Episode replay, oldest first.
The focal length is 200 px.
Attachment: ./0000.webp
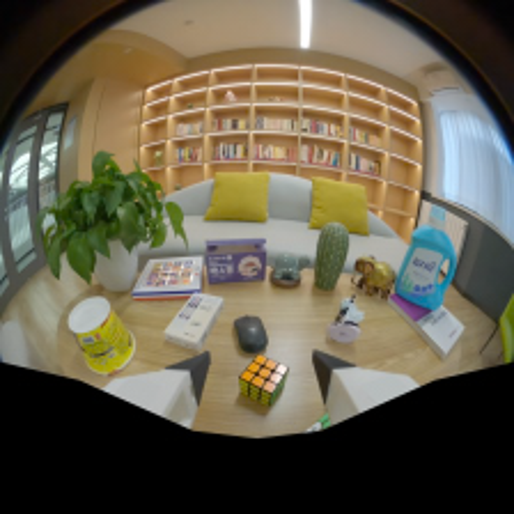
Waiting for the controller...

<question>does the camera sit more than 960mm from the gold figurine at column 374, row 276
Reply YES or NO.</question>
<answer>NO.</answer>
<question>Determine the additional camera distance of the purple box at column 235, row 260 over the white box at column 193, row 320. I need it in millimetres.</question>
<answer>149</answer>
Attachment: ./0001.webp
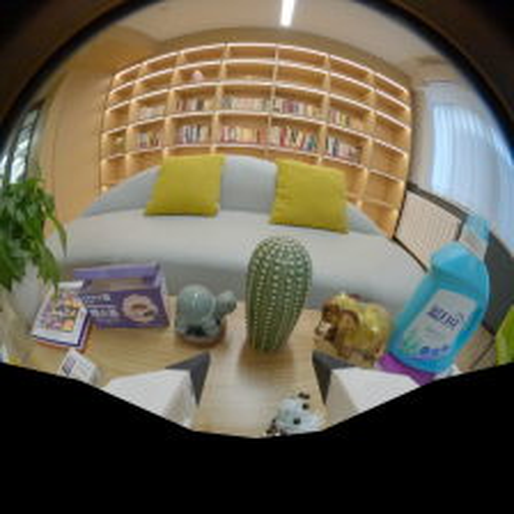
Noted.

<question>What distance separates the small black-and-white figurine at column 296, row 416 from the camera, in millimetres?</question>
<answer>160</answer>
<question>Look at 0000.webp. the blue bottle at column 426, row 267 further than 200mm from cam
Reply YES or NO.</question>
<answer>YES.</answer>
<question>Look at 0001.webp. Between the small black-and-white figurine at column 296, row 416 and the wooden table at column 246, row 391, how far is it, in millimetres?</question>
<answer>93</answer>
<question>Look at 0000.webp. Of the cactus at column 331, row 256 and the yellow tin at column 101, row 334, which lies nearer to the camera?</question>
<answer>yellow tin</answer>
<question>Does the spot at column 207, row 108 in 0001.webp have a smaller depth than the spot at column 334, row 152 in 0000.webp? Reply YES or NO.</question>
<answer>YES.</answer>
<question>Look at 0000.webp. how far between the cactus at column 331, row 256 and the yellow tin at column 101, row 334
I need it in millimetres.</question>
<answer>518</answer>
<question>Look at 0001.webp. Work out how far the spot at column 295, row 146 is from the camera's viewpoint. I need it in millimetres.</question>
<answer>1914</answer>
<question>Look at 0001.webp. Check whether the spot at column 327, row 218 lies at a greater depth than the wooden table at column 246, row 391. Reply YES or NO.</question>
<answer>YES.</answer>
